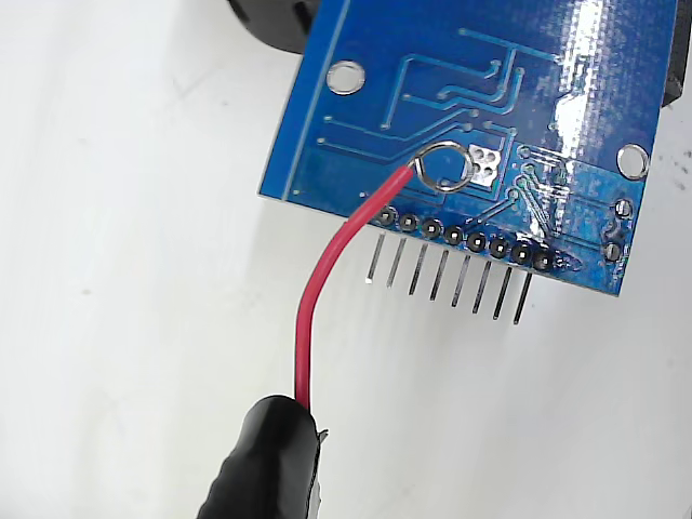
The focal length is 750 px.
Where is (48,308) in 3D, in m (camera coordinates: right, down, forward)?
(-0.121, 0.018, 0.259)

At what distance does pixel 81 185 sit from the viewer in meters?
0.259

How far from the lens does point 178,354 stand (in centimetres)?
25.6

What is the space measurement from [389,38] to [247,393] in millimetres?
138

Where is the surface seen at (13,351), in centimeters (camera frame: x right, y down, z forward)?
(-13.9, 3.5, 26.0)

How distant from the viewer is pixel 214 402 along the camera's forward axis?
0.255m

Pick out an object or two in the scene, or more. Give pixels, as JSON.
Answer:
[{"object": "blue circuit board", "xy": [323, 162]}, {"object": "ring terminal", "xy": [446, 169]}, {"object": "red wire", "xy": [321, 283]}]

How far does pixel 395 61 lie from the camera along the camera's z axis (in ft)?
0.563

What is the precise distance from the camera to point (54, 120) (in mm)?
261

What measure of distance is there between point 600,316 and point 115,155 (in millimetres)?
183

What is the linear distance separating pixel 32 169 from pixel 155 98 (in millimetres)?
57

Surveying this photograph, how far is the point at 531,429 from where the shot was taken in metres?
0.247

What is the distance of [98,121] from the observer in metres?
0.259

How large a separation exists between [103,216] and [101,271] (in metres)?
0.020

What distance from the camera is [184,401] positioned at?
256 mm
